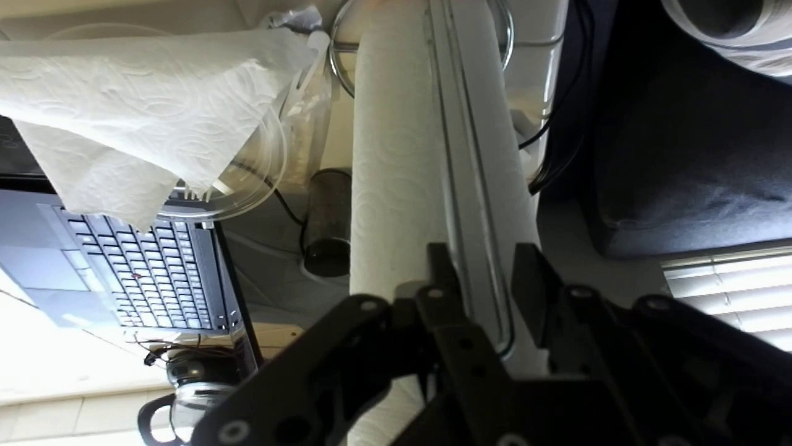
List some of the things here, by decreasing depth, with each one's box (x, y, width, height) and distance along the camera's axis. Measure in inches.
1. white window blind: [663, 248, 129, 104]; 35.1 in
2. black leather couch: [575, 0, 217, 258]; 26.9 in
3. laptop: [0, 174, 261, 190]; 19.8 in
4. clear plastic container: [47, 23, 241, 199]; 15.5 in
5. dark cylindrical cup: [304, 169, 47, 109]; 15.0 in
6. clear plastic bag: [278, 55, 54, 138]; 14.0 in
7. metal paper towel holder: [328, 0, 187, 98]; 12.1 in
8. white paper towel sheet: [0, 29, 314, 200]; 11.7 in

